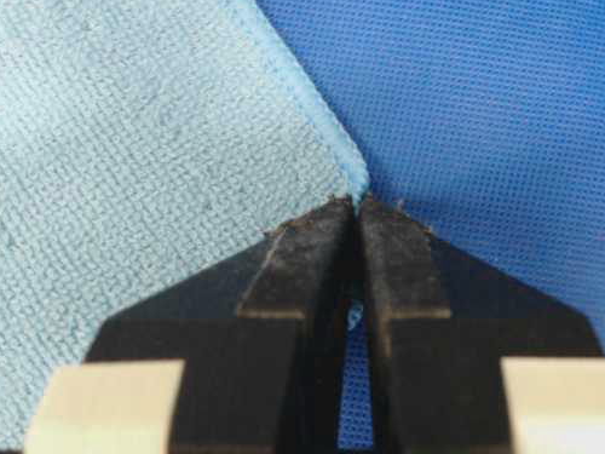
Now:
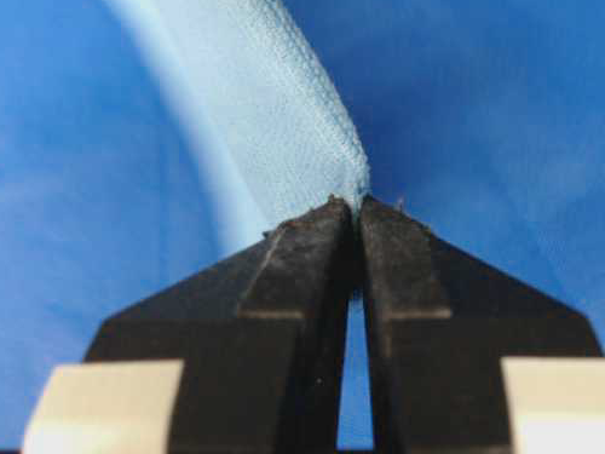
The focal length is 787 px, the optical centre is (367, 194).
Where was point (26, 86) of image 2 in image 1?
out of view
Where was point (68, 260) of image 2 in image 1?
out of view
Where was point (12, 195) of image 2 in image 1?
out of view
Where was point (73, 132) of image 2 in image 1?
out of view
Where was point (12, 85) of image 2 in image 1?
out of view
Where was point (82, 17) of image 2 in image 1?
out of view
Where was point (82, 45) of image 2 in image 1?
out of view
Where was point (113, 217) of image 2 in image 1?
out of view
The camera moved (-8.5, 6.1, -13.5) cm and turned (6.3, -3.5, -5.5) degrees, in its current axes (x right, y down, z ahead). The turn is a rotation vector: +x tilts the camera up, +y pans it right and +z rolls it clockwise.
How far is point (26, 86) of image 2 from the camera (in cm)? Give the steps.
Same point in image 1: out of view, so can't triangulate
Estimated depth ≈ 28.6 cm
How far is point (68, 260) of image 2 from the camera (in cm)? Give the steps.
Same point in image 1: out of view, so can't triangulate
Estimated depth ≈ 28.4 cm
